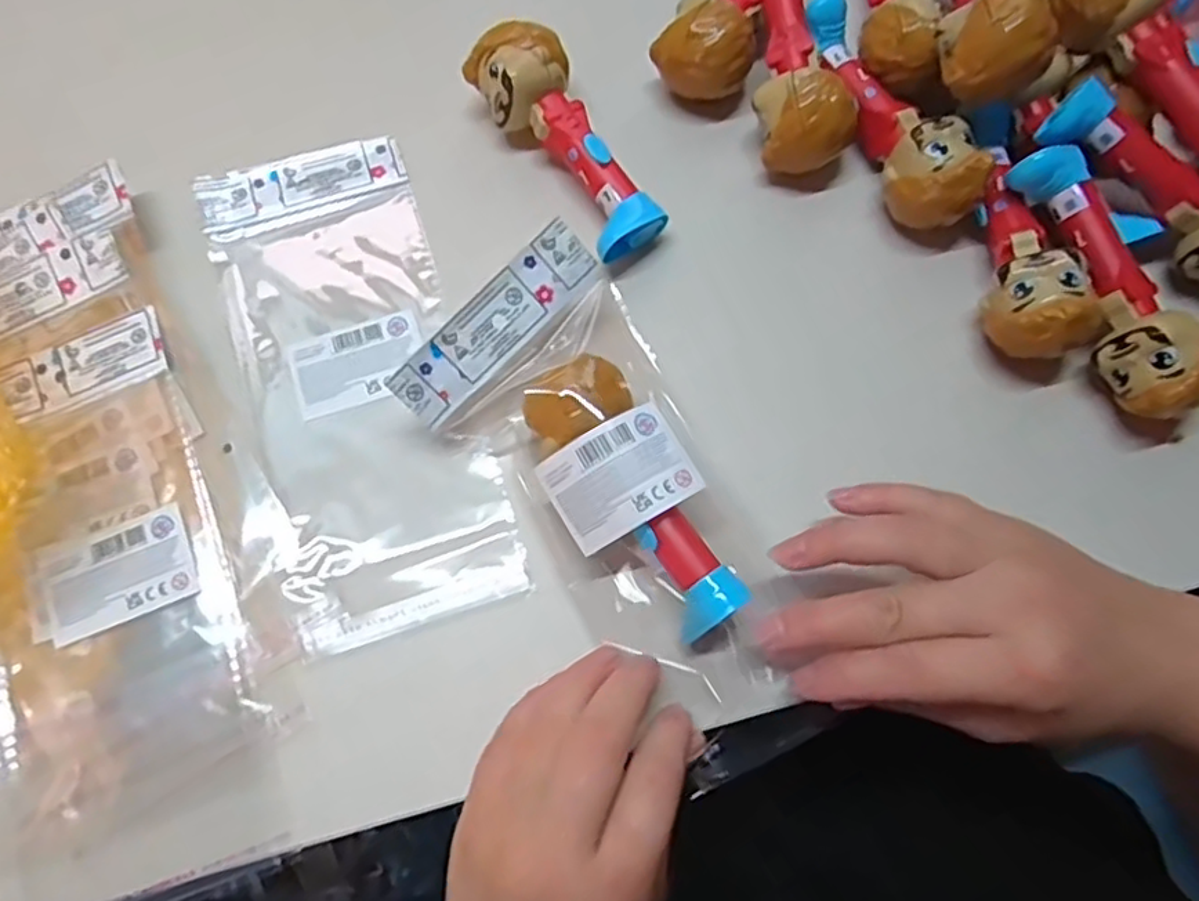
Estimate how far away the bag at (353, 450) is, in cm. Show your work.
Opposite edges: (290, 157), (419, 625)
Physical size ≈ 21.9 cm
Apparent size = √((419 − 290)² + (625 − 157)²) = 485 px
Focal length ≈ 780 px
Distance = focal length × physical size / apparent size = 780 × 21.9 / 485 = 35.2 cm
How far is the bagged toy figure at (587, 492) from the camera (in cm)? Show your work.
Opposite edges: (467, 302), (792, 701)
Physical size ≈ 21.0 cm
Apparent size = √((792 − 467)² + (701 − 302)²) = 515 px
Distance = focal length × physical size / apparent size = 780 × 21.0 / 515 = 31.8 cm
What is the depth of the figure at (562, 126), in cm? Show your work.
Opposite edges: (489, 27), (644, 252)
Physical size ≈ 12.9 cm
Apparent size = √((644 − 489)² + (252 − 27)²) = 273 px
Distance = focal length × physical size / apparent size = 780 × 12.9 / 273 = 36.9 cm
